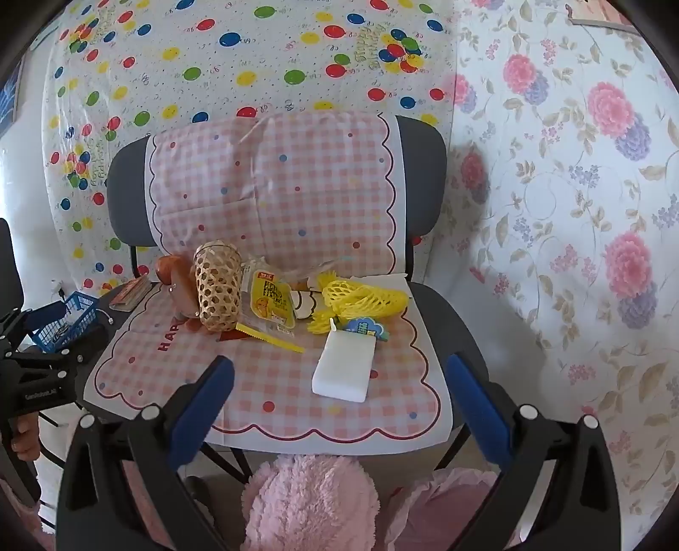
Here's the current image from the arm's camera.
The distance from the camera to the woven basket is 0.385 metres.
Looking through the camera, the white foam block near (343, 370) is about 0.322 metres away.
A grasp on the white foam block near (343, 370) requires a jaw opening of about 0.068 metres.
